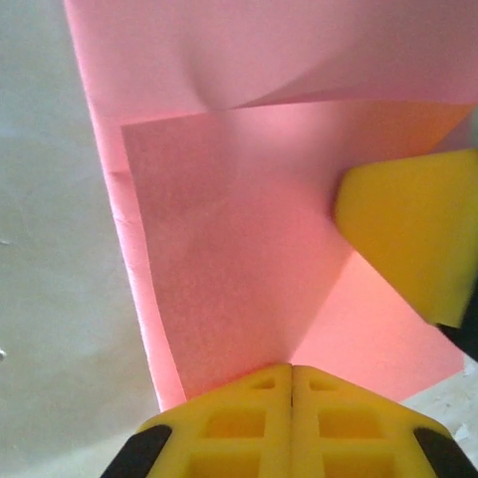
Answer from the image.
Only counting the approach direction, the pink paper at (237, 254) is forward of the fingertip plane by 0.7 centimeters.
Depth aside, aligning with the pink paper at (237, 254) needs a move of 1.2 centimeters to the left and 3.2 centimeters up.
